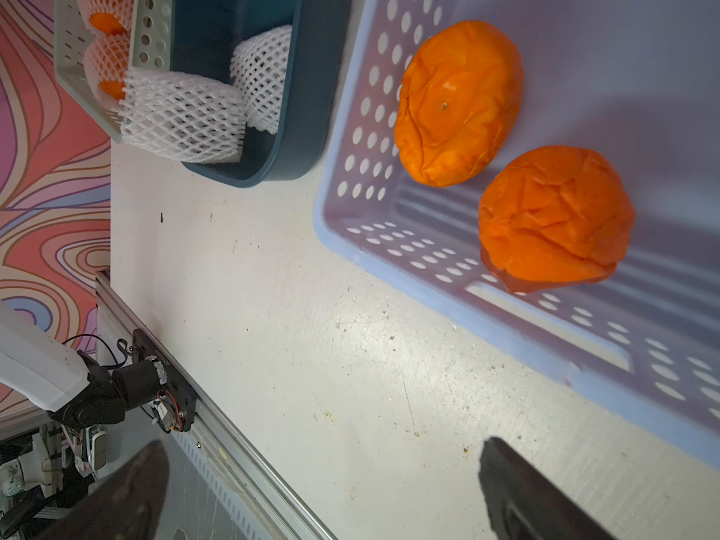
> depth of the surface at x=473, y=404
0.243 m
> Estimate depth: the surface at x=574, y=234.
0.148 m
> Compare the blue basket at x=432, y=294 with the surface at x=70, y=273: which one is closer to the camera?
The blue basket at x=432, y=294
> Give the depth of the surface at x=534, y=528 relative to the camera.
0.075 m
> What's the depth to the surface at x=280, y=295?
0.341 m
